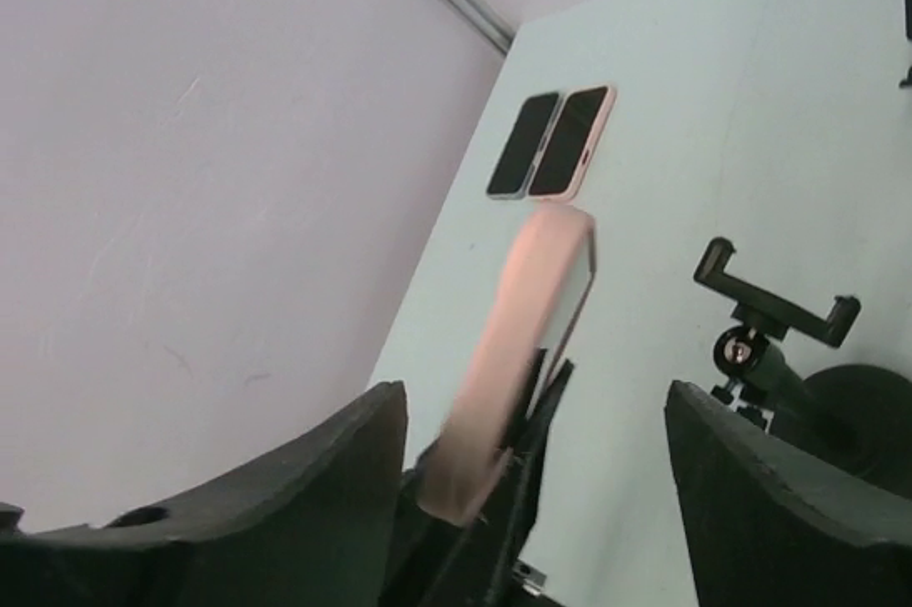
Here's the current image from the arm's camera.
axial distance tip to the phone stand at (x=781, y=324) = 11.1 cm.
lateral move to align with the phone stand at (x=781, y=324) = Right 11.4 cm.
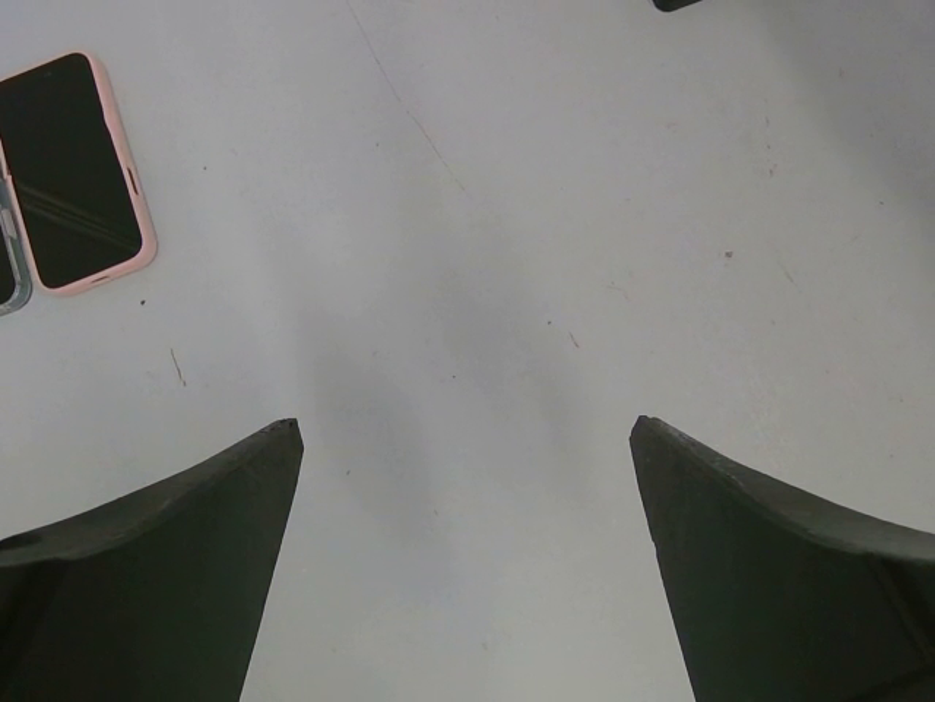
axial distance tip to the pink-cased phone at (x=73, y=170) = 23.7 cm.
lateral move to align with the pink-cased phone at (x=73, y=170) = Left 24.9 cm.
